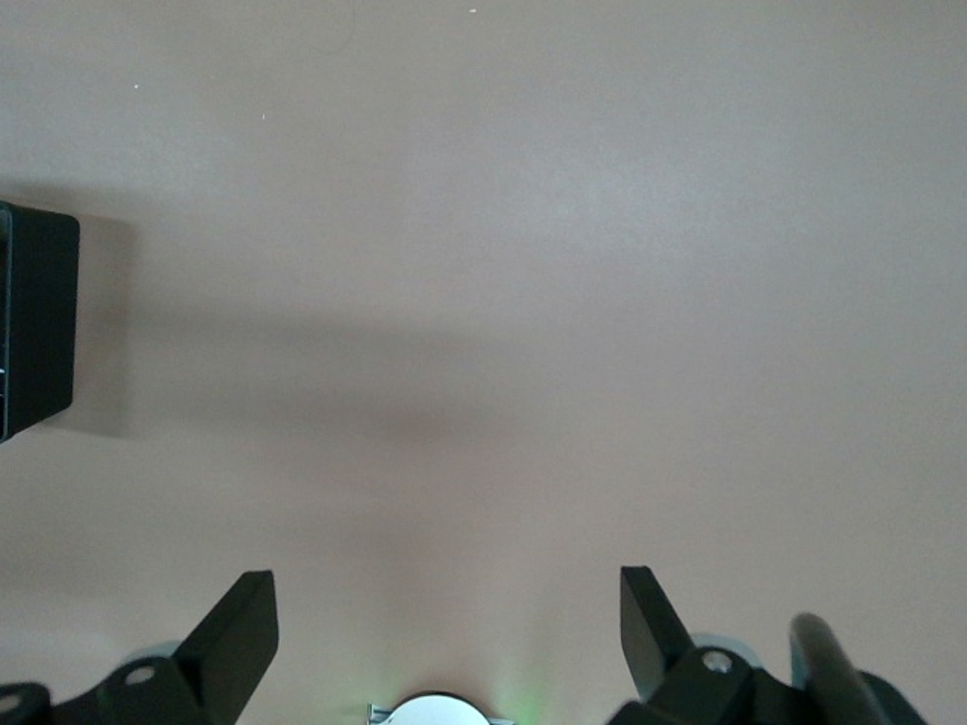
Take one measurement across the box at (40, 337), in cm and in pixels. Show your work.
Physical size ≈ 22.3 cm
Edge pixels: (40, 210), (40, 422)
Size in the image = 422 − 210 = 212 px
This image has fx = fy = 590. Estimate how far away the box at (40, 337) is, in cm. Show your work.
Distance = focal length × physical size / size in the image = 590 × 22.3 / 212 = 62.1 cm
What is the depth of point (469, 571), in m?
0.705
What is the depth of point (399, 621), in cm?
72.1
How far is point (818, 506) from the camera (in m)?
0.670
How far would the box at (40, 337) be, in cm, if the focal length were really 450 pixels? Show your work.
Distance = focal length × physical size / size in the image = 450 × 22.3 / 212 = 47.3 cm
